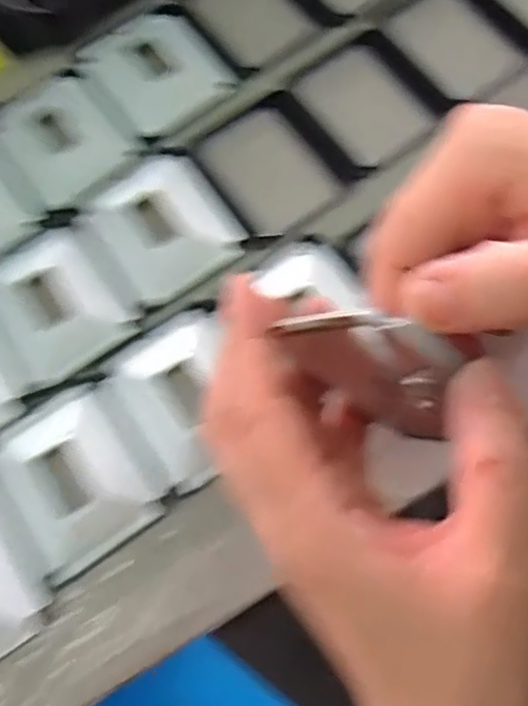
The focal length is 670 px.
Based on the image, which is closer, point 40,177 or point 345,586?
point 345,586

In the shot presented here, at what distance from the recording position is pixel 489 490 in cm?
16.5

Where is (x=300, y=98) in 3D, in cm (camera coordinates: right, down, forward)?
(2.1, -14.8, 38.2)

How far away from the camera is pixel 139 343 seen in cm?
34.3

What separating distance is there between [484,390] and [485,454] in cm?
1.6

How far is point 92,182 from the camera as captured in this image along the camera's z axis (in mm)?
367

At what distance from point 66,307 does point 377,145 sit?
0.190m

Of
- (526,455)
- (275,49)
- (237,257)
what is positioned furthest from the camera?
(275,49)

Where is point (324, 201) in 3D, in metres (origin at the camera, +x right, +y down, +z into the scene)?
(0.034, -0.085, 0.373)

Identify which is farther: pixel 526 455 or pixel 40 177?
pixel 40 177

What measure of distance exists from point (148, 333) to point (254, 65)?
180 mm

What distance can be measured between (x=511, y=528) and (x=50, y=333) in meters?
0.251

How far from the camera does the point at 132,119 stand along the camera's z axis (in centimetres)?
37.8

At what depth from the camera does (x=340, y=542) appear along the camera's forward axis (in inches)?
6.86

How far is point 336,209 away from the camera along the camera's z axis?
1.206ft

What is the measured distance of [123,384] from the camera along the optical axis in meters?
0.336

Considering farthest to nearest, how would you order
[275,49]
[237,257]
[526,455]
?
[275,49] → [237,257] → [526,455]

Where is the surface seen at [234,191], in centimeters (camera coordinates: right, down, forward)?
(-1.7, -9.2, 37.8)

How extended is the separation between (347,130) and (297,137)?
0.028 meters

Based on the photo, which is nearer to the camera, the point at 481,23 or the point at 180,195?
the point at 180,195

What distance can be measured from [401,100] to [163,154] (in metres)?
0.140

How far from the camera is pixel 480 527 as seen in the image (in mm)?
165

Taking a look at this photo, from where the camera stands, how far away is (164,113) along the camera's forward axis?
1.239 ft
